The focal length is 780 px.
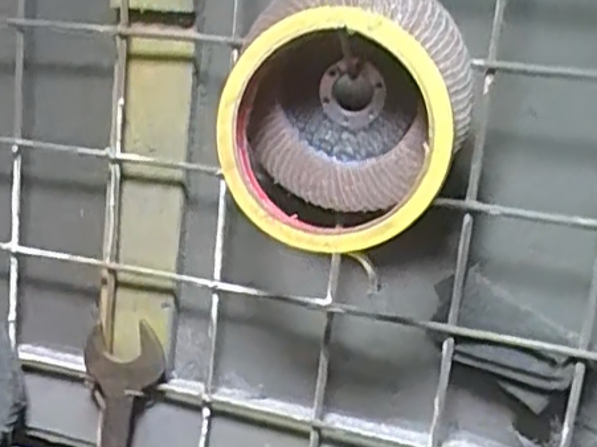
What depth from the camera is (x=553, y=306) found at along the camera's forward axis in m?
0.33

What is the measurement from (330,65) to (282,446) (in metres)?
0.18

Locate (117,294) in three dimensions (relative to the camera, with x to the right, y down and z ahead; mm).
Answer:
(-88, 34, 372)

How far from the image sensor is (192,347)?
1.240 ft

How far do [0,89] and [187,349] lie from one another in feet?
0.57

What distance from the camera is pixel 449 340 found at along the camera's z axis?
1.086ft

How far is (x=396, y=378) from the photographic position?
1.185ft

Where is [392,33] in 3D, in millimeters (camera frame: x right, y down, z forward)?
(34, -69, 285)

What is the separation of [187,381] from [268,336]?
4.7 centimetres

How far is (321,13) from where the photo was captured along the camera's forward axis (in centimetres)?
29.7

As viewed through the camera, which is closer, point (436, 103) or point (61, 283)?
point (436, 103)

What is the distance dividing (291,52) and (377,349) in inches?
5.56

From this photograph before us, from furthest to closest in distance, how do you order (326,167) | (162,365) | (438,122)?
(162,365)
(326,167)
(438,122)

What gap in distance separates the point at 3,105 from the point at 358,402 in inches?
10.26

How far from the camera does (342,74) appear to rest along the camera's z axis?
319mm

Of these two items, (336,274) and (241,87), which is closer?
(241,87)

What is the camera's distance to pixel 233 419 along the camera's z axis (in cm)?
36.9

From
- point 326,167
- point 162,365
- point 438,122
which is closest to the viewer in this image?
point 438,122

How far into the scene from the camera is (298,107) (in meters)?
0.32

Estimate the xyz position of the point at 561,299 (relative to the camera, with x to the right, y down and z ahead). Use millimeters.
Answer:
(110, 32, 330)

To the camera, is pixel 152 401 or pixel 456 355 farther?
pixel 152 401

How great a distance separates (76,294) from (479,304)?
0.20m

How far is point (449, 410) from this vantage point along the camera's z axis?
0.35 metres
